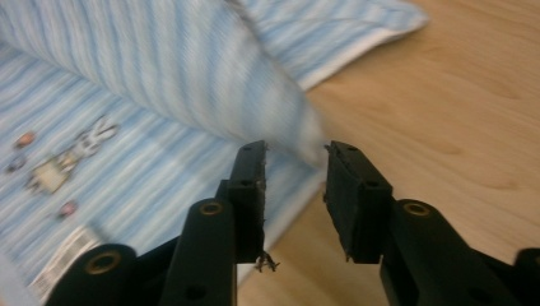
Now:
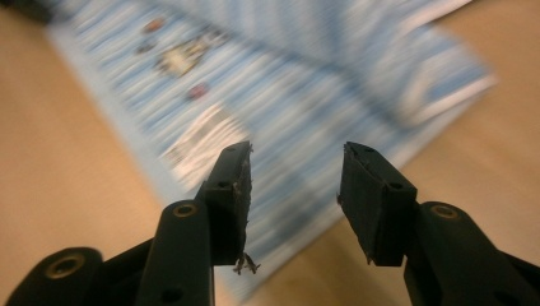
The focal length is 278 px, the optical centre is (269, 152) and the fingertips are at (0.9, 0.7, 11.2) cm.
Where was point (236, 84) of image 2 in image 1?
[103, 199]
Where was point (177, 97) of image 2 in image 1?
[49, 217]
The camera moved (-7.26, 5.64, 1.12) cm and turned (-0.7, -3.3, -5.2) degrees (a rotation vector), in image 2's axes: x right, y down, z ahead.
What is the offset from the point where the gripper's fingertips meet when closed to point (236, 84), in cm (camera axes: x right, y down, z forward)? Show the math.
In image 1: (103, 199)
Lens distortion: small
With the camera's turn undone = (103, 199) rotated by (0.7, 3.3, 5.2) degrees = (121, 180)
Parallax in x = 121 - 236 = -115 px
Pixels from centre = 121 - 269 = -148 px
Depth = (focal length · move right - pixels from centre · move ahead) / parallax = (278 · (-7.26) - (-148) · 1.12) / (-115) = (-2018.28 - (-165.76)) / (-115) = -1852.52 / (-115) = 16.1 cm
Right of the camera = (x - centre x) · depth / focal length = (236 - 269) · 16.1 / 278 = -1.9 cm
Down from the camera = (y - centre y) · depth / focal length = (84 - 152) · 16.1 / 278 = -3.9 cm
Offset = (right, down, depth) - fingertips = (-1.9, -3.9, 16.1) - (0.9, 0.7, 11.2) = (-2.8, -4.6, 4.9) cm
Between the fingers? no
